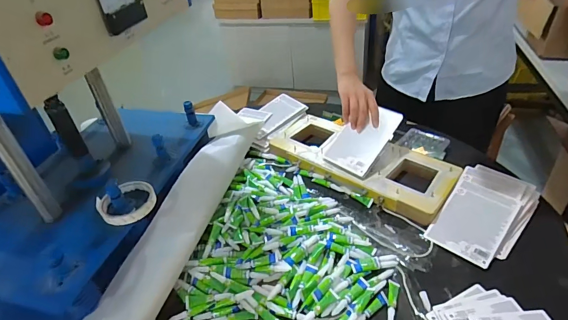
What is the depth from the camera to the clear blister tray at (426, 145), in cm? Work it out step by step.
Edges: (399, 138), (446, 153)
Physical size parallel to the image plane ≈ 12.0 cm
Size in the image = √((446 - 399)² + (153 - 138)²) = 49 px
Focal length ≈ 360 px
Distance from the camera = focal length · physical size / size in the image = 360 · 12.0 / 49 = 88.2 cm
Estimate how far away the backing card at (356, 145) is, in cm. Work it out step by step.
Edges: (383, 108), (341, 168)
Physical size parallel to the image plane ≈ 16.9 cm
Size in the image = √((383 - 341)² + (168 - 108)²) = 73 px
Distance from the camera = focal length · physical size / size in the image = 360 · 16.9 / 73 = 83.3 cm
